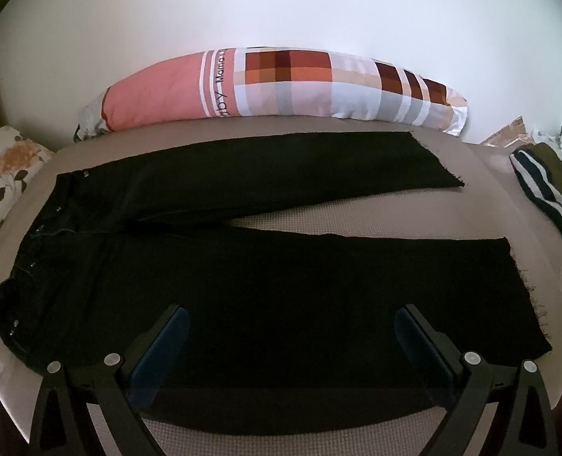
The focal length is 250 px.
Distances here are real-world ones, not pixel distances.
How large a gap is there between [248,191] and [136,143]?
316mm

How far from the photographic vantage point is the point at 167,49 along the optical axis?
1.373 feet

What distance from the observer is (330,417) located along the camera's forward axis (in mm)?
139

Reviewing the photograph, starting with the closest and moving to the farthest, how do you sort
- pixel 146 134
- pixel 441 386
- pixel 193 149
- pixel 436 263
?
1. pixel 441 386
2. pixel 436 263
3. pixel 193 149
4. pixel 146 134

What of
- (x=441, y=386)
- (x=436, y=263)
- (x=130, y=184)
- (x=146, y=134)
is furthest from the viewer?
(x=146, y=134)

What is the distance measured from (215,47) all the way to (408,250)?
0.553m

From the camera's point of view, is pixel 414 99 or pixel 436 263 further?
pixel 414 99

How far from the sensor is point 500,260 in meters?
0.232

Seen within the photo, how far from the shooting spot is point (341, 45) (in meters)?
0.414

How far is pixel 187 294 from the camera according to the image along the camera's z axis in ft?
0.721

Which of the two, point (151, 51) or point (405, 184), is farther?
point (151, 51)

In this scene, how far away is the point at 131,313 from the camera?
20.4cm

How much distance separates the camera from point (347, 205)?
30.7 centimetres

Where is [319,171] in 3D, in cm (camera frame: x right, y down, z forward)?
(5.6, -8.4, 35.0)

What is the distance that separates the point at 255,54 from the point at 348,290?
1.507 ft

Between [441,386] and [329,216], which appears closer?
[441,386]

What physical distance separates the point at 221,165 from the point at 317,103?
0.243m

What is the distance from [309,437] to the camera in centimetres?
12.9

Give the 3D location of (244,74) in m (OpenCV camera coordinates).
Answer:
(-0.074, -0.300, 0.406)

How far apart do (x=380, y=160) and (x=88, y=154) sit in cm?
63.0

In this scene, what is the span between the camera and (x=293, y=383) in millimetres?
163

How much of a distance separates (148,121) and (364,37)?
526mm

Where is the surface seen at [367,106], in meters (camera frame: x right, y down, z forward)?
(0.178, -0.255, 0.444)
